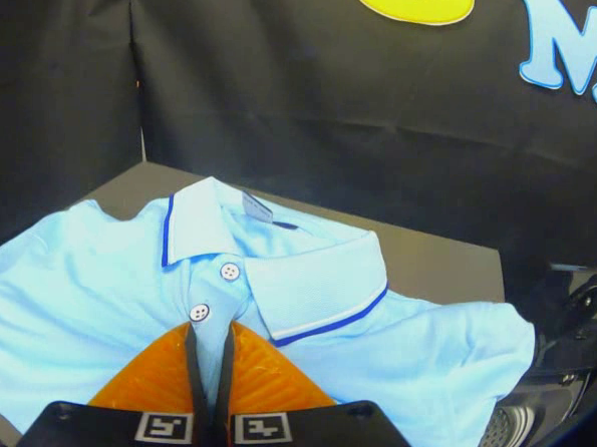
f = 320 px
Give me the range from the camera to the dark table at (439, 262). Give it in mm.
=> 233 millimeters
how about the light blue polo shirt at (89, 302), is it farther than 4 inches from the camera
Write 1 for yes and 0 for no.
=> 1
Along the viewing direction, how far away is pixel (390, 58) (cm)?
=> 57.9 centimeters
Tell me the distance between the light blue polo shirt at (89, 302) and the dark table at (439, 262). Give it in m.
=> 0.243 meters
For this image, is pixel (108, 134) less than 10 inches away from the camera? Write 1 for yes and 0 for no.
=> 0
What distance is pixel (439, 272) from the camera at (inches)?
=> 8.9 inches
